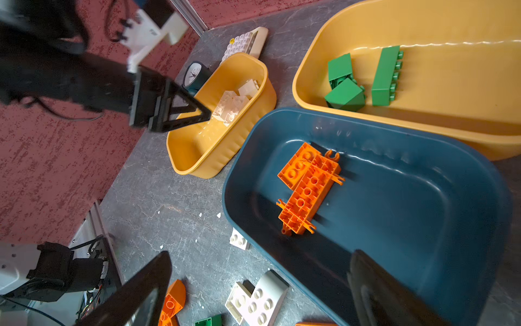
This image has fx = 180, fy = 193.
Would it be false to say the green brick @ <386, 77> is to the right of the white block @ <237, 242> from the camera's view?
no
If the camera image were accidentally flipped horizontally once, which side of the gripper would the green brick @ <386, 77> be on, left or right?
left
